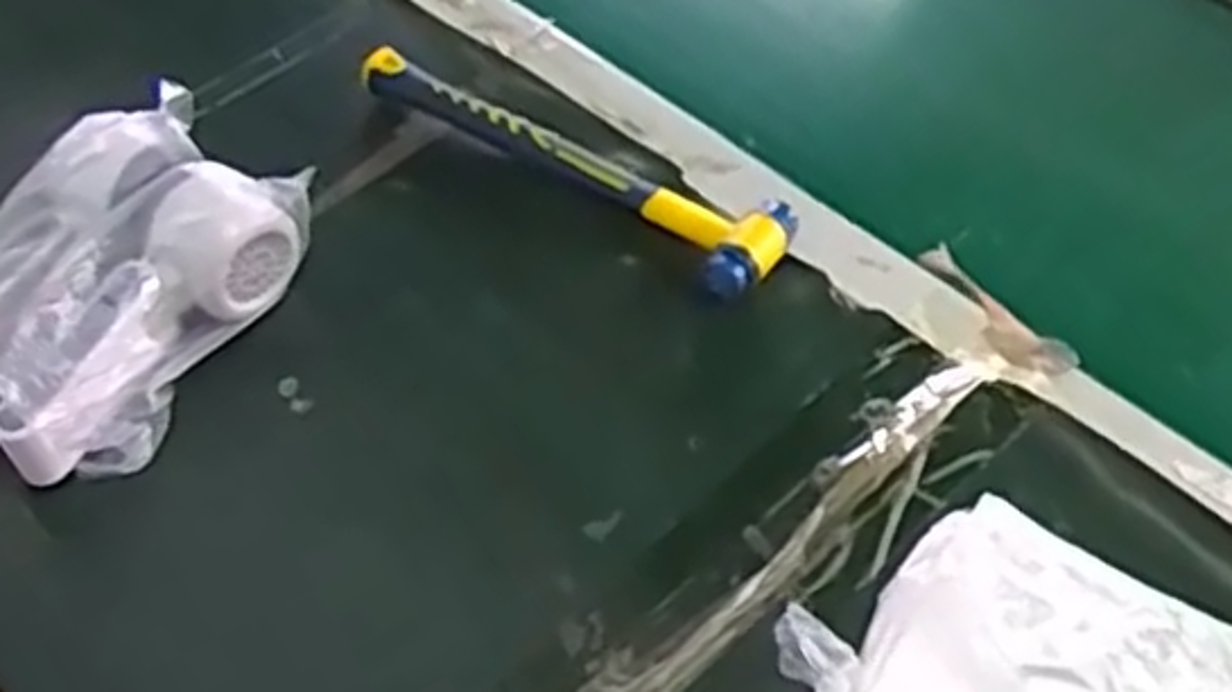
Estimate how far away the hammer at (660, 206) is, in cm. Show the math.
Edges: (363, 83), (786, 252)
Physical span across the line of sight ≈ 23.2 cm
Span in pixels = sqrt((786 - 363)^2 + (252 - 83)^2) = 456 px
Focal length ≈ 1340 px
Depth = focal length * physical span / span in pixels = 1340 * 23.2 / 456 = 68.2 cm
